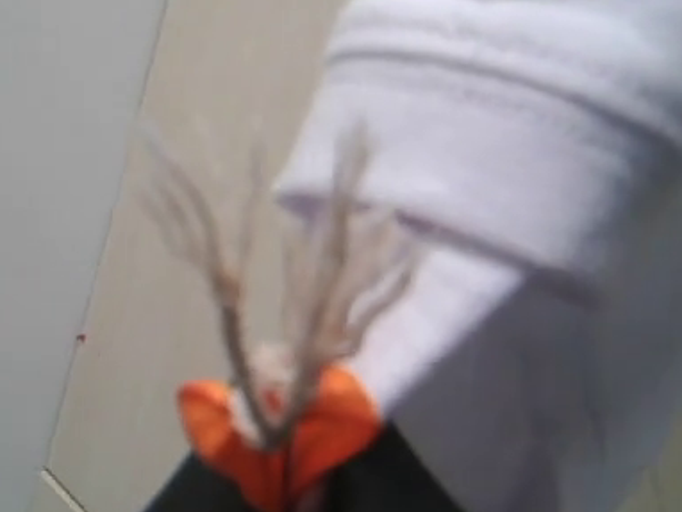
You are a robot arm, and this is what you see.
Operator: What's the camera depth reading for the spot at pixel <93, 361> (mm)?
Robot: 663 millimetres
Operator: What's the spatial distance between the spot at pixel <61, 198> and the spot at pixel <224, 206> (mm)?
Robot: 117 millimetres
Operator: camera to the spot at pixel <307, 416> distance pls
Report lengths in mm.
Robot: 101 millimetres
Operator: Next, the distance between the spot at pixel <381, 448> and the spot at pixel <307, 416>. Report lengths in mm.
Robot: 10 millimetres
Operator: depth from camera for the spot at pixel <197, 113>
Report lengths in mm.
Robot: 582 millimetres
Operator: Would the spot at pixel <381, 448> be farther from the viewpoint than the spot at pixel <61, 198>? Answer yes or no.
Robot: No
